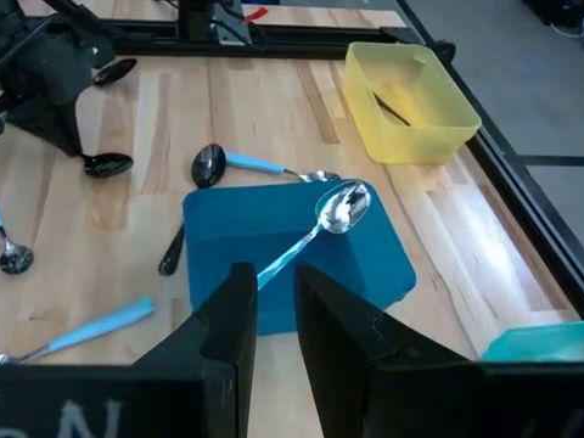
If a wipe transition reveals the image starting from the left edge, is the gripper revealed after or before the silver spoon located at (343, 202)?
before
Would the light blue handle located at (124, 316) be on the left or right hand side of a person looking over the camera's shoulder?
left
To push the dark spoon located at (208, 166) toward the gripper, which side of it should your hand go on, right or left, as seen from the camera?
left
Does a band rising from the image's bottom edge touch the dark spoon located at (208, 166) before it touches the light blue handle located at (124, 316)?
no
With scissors working up from the picture's bottom, which of the silver spoon located at (343, 202) or the light blue handle located at (124, 316) do they reach first?
the light blue handle
